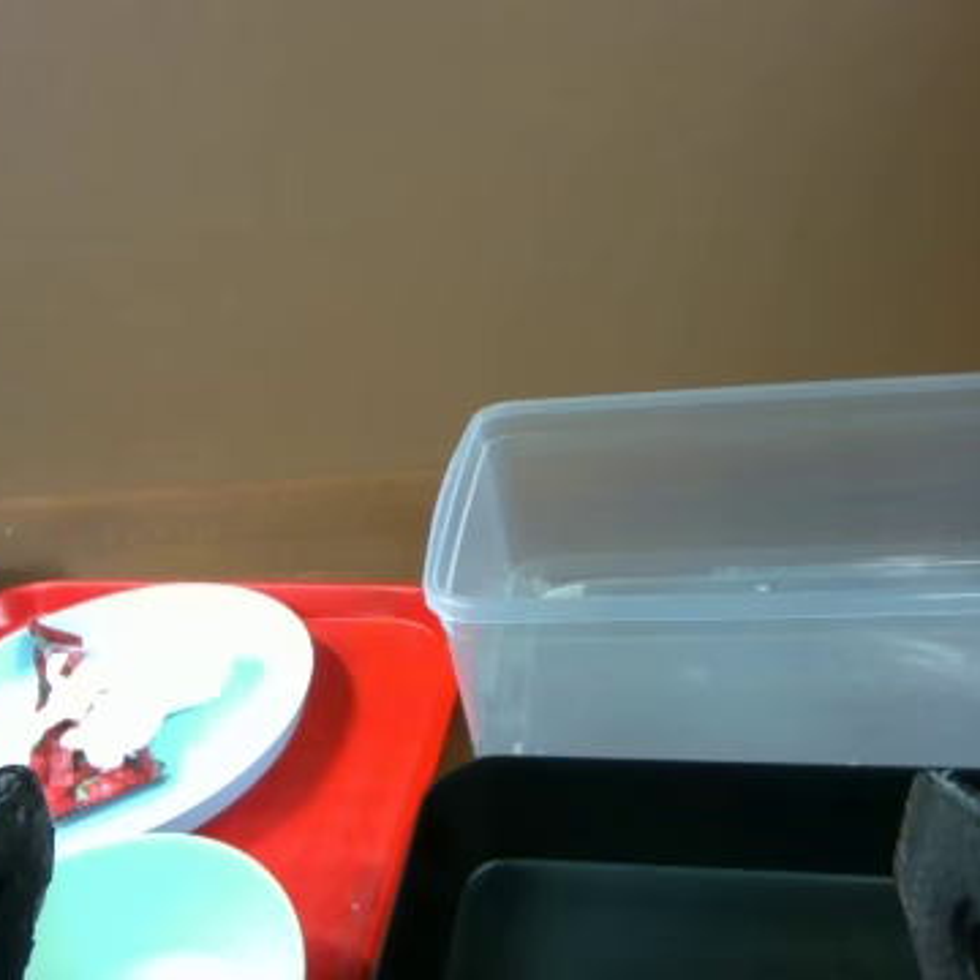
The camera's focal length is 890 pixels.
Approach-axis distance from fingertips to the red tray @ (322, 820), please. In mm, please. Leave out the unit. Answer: 185
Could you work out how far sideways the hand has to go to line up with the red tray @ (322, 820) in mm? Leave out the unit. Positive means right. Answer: -60
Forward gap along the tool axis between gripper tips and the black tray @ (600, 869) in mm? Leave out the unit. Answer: 152
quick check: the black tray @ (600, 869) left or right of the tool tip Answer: right
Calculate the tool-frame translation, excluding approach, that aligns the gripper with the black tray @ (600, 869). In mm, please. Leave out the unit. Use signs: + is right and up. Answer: 43, -177
